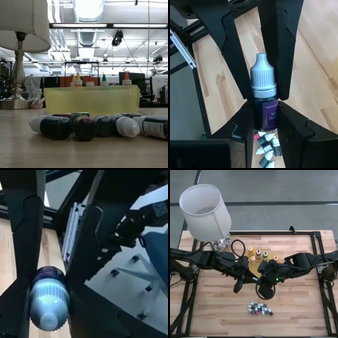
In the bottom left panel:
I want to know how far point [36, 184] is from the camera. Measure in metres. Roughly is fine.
The camera is 0.10 metres from point [36, 184].
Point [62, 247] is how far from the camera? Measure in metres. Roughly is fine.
Roughly 0.65 metres from the viewpoint.
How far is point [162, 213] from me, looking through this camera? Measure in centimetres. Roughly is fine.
Somewhere near 73 centimetres.
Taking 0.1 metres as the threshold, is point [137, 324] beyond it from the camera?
No.
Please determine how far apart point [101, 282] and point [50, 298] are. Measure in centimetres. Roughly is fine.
Roughly 193 centimetres in a straight line.
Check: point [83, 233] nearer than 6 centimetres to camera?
No.
